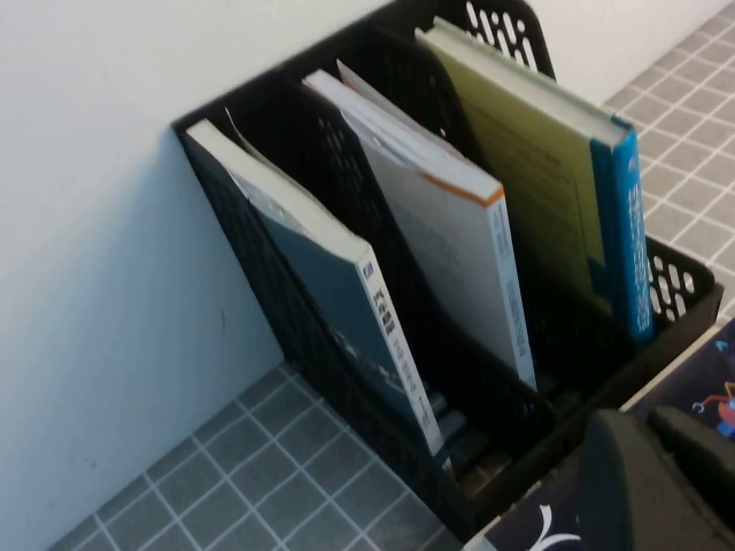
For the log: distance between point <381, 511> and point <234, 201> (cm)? Best guess: 27.1 centimeters.
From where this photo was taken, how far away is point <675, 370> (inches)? About 19.1 inches.
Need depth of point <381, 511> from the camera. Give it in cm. Its depth is about 55.2 centimeters.
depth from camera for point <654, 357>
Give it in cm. Maybe 52.1 centimeters.
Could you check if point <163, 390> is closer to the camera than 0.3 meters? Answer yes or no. no
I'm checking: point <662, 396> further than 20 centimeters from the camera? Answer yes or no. yes
